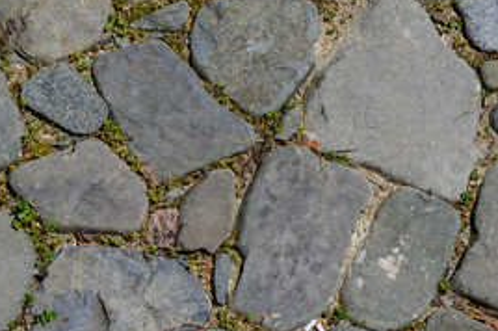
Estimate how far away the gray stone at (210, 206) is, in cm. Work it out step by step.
Edge pixels: (211, 171), (211, 252)
Actual span: about 23.5 cm
Span in the image = 252 - 171 = 81 px
Focal length: about 850 px
Depth = focal length * actual span / span in the image = 850 * 23.5 / 81 = 246.6 cm
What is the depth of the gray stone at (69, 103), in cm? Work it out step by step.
Edge pixels: (36, 73), (95, 132)
Actual span: about 24.1 cm
Span in the image = sqrt((95 - 36)^2 + (132 - 73)^2) = 83 px
Depth = focal length * actual span / span in the image = 850 * 24.1 / 83 = 246.8 cm
